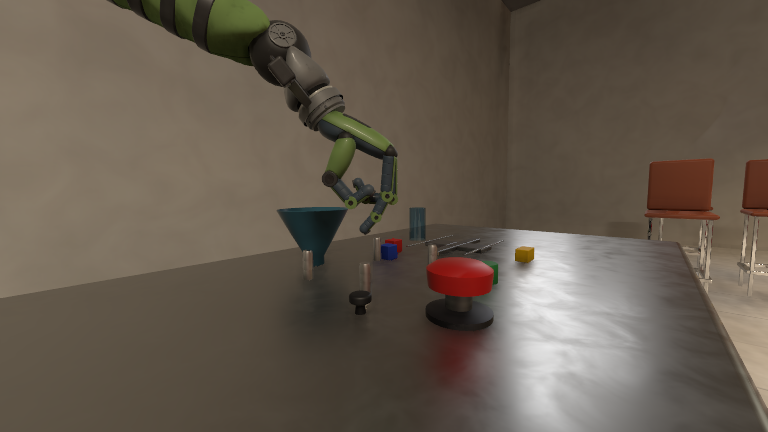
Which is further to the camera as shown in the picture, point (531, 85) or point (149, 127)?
point (531, 85)

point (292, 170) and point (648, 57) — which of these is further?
point (648, 57)

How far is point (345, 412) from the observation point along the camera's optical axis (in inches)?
9.19

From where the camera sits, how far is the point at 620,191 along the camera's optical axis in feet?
18.045

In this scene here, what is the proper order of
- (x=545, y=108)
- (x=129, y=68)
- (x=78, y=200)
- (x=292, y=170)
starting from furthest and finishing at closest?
(x=545, y=108), (x=292, y=170), (x=129, y=68), (x=78, y=200)

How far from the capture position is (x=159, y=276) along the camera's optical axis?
0.618 m

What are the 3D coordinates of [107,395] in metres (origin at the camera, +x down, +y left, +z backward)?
(0.154, 0.237, -0.256)

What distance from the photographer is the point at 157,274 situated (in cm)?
63.3

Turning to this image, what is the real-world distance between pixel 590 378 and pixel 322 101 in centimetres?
40.6

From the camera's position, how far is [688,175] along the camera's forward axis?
2.541 metres

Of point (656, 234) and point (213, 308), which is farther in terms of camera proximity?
point (656, 234)

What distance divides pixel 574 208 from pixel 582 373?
6785 mm

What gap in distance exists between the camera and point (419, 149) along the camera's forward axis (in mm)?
4226

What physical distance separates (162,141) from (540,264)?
2.355 meters

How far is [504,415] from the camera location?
22.8 centimetres

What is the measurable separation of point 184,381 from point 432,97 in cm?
463.6

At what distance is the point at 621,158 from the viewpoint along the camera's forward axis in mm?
5456

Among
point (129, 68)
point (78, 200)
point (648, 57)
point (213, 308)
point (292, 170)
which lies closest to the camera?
point (213, 308)

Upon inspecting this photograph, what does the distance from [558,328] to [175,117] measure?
98.35 inches

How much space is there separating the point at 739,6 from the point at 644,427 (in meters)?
7.352

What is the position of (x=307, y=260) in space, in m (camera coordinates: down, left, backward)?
(0.086, 0.148, -0.580)

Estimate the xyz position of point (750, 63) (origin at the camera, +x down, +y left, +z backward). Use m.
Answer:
(-2.242, -5.388, -4.398)

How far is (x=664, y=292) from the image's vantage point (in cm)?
48.9
